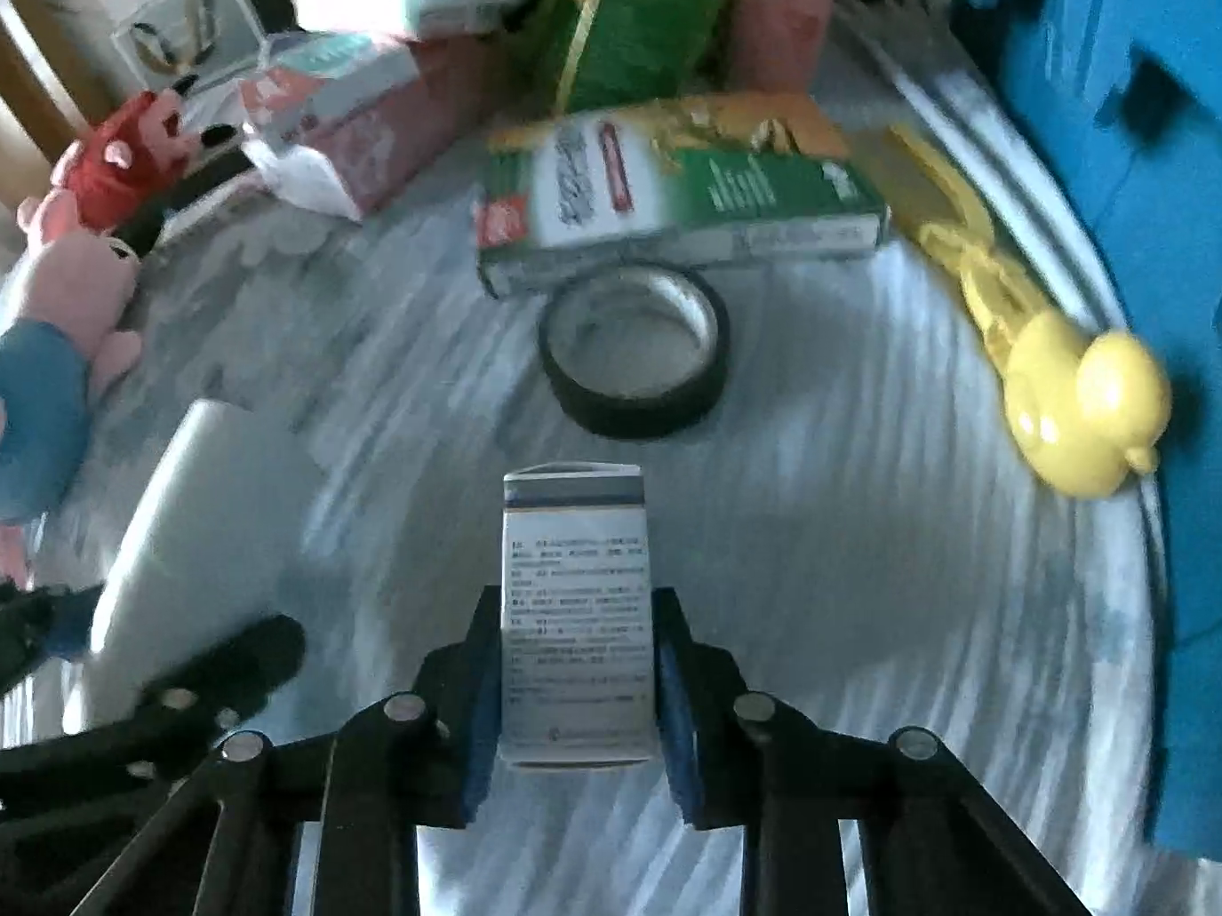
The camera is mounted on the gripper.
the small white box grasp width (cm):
2.9
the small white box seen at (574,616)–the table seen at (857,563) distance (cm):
7.8
